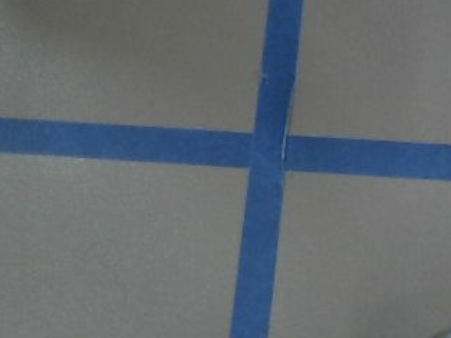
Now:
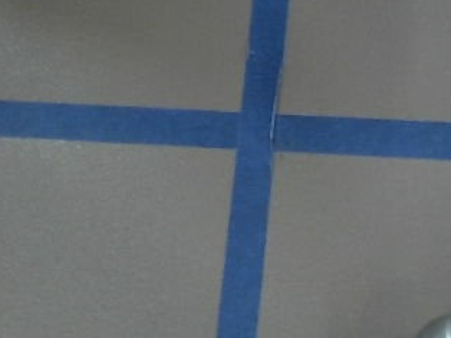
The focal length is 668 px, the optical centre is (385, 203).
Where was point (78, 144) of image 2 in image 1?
[97, 162]
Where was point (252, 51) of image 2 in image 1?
[264, 74]
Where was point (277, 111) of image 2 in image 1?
[289, 132]
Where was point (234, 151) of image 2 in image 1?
[247, 170]
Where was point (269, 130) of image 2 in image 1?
[280, 150]
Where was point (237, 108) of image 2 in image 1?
[250, 129]
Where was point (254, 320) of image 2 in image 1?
[265, 332]
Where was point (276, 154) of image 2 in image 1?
[287, 173]
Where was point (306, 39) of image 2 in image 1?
[316, 64]
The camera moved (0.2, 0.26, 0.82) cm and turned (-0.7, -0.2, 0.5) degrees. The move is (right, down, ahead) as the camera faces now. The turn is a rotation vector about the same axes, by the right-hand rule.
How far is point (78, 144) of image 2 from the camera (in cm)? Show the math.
Match in image 1: (97, 162)
Lens distortion: small
Without the rotation = (97, 162) rotated by (0.7, 0.2, -0.5) degrees = (99, 156)
Disparity in x = 99 - 78 = 21 px
Pixels from centre = 99 - 385 = -286 px
Depth = (focal length * move right - pixels from centre * move ahead) / disparity = (668 * 0.2 - (-286) * 0.82) / 21 = (133.6 - (-234.52)) / 21 = 368.12 / 21 = 17.5 cm
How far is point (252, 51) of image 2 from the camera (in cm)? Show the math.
Match in image 1: (264, 74)
Lens distortion: small
Without the rotation = (264, 74) rotated by (0.7, 0.2, -0.5) degrees = (265, 67)
Disparity in y = 67 - 51 = 16 px
Pixels from centre = 67 - 203 = -136 px
Depth = (focal length * move down - pixels from centre * move ahead) / disparity = (668 * 0.26 - (-136) * 0.82) / 16 = (173.68 - (-111.52)) / 16 = 285.2 / 16 = 17.8 cm
